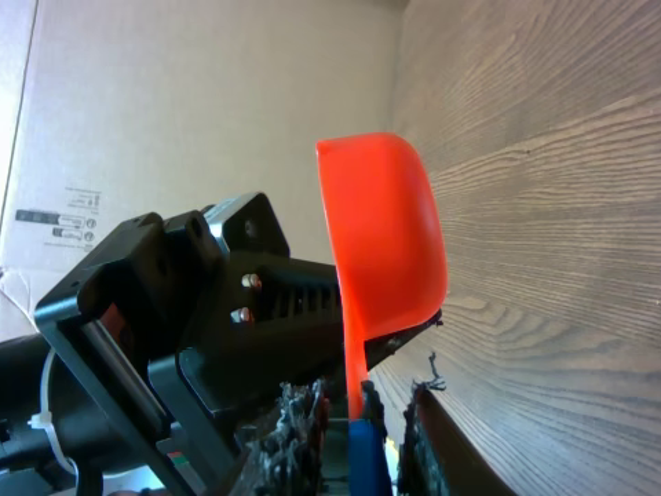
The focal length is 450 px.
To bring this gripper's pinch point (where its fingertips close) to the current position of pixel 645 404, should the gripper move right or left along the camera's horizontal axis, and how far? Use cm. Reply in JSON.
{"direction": "right", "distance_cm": 18.4}

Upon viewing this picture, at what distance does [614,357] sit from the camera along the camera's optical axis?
281 mm

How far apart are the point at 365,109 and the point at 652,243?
700mm

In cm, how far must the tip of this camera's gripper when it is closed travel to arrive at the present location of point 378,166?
6.0

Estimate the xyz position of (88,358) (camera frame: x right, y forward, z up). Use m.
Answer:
(-0.063, 0.122, -0.029)

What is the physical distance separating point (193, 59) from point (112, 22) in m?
0.136

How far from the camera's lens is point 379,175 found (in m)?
0.114

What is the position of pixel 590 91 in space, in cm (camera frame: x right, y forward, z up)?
(20.1, 32.8, 12.1)

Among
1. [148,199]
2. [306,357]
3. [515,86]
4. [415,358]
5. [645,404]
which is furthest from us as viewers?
[148,199]

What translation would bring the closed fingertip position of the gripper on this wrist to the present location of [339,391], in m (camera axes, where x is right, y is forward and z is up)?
(-0.005, 0.048, -0.011)

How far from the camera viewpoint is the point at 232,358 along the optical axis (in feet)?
0.413

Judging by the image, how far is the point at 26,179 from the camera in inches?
29.42

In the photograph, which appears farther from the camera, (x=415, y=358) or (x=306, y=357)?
(x=415, y=358)

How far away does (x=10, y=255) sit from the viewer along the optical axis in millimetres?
739

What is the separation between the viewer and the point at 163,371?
4.91 inches

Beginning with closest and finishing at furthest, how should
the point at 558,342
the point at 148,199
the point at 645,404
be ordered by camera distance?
1. the point at 645,404
2. the point at 558,342
3. the point at 148,199

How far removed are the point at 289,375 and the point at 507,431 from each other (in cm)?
34.2

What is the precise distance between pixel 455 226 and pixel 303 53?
1.651ft

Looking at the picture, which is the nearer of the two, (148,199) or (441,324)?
(441,324)

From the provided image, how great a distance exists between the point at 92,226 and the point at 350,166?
2.501 feet

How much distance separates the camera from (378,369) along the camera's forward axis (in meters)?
0.830

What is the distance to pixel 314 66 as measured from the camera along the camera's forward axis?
33.91 inches

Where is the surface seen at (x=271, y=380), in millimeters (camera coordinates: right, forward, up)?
(-17, 132, -39)

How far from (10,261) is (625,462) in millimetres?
839

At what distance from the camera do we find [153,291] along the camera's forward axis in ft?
0.452

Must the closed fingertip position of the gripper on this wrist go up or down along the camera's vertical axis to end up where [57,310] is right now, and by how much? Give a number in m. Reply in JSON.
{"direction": "up", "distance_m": 0.019}
